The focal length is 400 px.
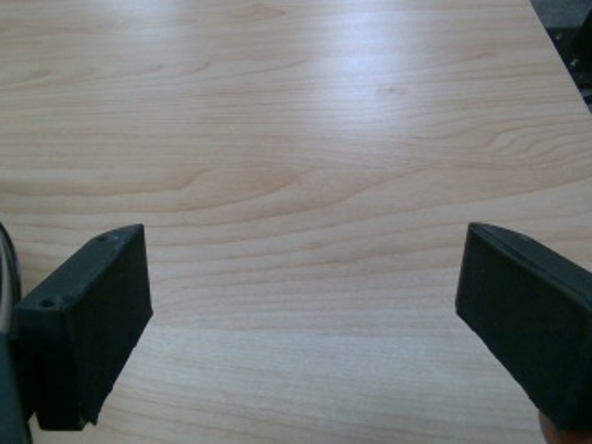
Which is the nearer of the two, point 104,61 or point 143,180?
point 143,180

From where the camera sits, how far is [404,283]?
0.168 metres

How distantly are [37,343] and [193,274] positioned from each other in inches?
4.52

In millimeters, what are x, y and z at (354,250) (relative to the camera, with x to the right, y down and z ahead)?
(25, 13, 179)

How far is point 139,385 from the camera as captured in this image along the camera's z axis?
5.88 inches

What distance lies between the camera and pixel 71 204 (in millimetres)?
203

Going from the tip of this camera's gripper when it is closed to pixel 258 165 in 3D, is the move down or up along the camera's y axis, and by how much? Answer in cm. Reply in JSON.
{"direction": "up", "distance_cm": 3.6}

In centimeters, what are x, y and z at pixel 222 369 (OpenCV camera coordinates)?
(-2.8, 5.6, 15.2)

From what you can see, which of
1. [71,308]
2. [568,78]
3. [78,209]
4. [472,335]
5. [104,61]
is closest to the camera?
[71,308]

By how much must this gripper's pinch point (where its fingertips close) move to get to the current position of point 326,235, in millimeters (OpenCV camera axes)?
(12, 0, 71)

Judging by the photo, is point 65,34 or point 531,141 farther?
point 65,34

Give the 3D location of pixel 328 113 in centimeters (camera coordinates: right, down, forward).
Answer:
(1.8, -6.2, 23.0)

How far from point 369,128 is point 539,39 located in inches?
5.19

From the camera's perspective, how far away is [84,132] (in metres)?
0.235

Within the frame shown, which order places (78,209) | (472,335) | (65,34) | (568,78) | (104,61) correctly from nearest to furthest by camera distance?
(472,335) → (78,209) → (568,78) → (104,61) → (65,34)

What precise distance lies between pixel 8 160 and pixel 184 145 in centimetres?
10.7

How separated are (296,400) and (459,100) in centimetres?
18.1

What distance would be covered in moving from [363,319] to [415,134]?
0.355ft

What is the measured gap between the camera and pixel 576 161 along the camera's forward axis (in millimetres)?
199

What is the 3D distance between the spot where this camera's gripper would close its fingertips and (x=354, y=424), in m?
0.071

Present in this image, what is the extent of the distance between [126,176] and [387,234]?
0.455 ft

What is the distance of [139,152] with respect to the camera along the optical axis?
22.2 cm

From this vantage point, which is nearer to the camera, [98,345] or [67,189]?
[98,345]

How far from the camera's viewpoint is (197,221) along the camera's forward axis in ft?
0.632

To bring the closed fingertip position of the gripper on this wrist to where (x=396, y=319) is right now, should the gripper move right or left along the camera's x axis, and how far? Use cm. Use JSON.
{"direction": "right", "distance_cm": 3.7}

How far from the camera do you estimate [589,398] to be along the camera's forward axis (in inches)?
2.64

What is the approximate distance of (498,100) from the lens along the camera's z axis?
228 mm
